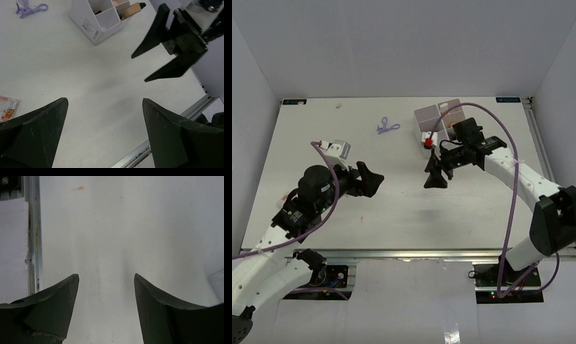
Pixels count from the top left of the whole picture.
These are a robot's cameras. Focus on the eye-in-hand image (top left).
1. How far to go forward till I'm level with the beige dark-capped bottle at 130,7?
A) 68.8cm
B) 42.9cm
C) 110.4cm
B)
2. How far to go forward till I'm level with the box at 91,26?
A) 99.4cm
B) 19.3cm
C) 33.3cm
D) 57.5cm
C)
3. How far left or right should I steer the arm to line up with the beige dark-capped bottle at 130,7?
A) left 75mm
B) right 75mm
B)
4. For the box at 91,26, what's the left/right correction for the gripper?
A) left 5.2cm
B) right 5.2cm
A)
